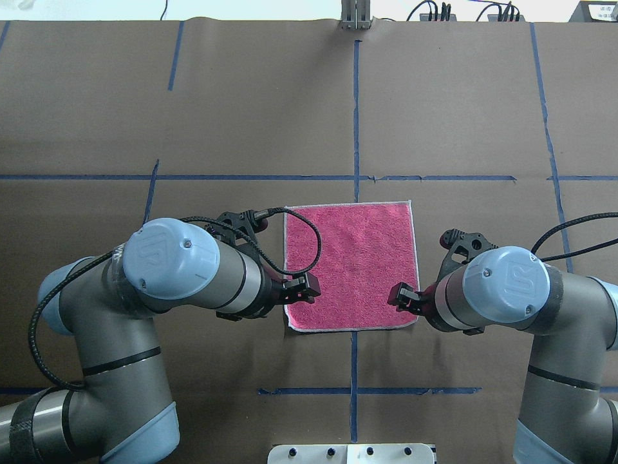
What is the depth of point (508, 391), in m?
0.758
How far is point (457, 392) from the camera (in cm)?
75.8
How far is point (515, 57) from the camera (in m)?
1.005
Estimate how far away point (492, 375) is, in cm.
76.7
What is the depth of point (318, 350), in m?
0.781
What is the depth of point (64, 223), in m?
0.857
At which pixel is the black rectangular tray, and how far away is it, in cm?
(586, 11), 110.4 cm
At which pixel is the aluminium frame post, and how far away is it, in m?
(355, 15), 0.991 m
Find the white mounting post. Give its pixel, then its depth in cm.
(351, 453), 69.0 cm
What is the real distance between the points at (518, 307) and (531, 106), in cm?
66.2
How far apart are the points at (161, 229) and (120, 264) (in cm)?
6.5
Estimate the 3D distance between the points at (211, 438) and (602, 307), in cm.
61.7
